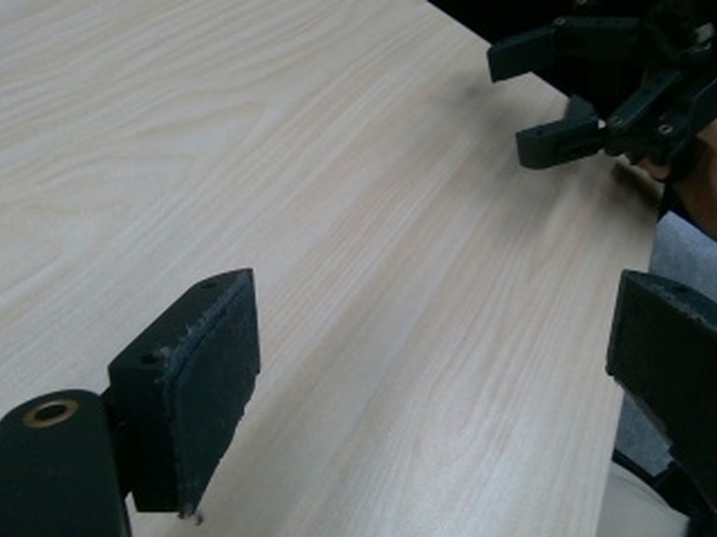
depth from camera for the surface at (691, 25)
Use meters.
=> ~0.235m
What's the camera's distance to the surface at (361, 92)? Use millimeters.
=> ~298mm
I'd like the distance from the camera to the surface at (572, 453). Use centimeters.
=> ~20.5cm
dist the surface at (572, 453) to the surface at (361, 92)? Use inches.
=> ~9.0in
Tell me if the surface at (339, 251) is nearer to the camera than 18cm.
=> no
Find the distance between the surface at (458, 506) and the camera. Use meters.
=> ~0.177m
